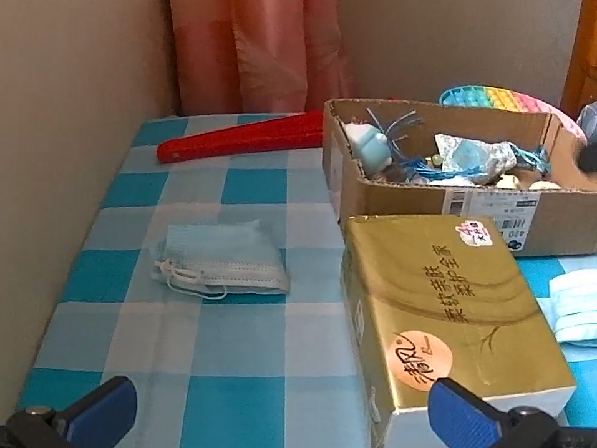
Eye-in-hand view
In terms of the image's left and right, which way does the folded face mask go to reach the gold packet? right
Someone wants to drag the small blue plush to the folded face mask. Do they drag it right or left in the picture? left
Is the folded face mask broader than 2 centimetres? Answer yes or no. yes
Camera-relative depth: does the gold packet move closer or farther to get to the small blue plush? farther
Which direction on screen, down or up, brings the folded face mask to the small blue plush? up
